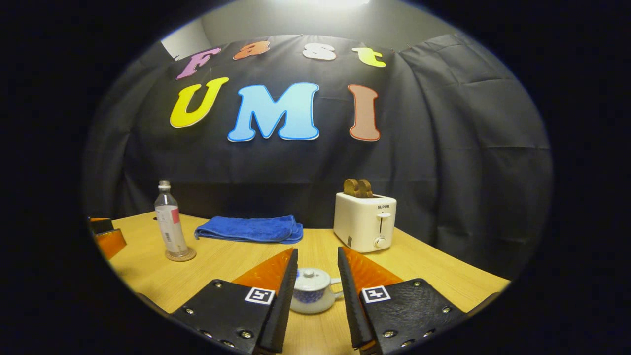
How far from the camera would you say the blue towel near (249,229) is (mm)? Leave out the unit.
453

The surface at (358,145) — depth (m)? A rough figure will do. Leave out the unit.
0.61

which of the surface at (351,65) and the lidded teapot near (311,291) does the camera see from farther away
surface at (351,65)

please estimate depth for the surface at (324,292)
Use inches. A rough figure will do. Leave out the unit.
6

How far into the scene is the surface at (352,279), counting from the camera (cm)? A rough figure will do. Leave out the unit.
8

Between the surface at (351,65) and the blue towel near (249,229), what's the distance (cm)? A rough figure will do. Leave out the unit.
98

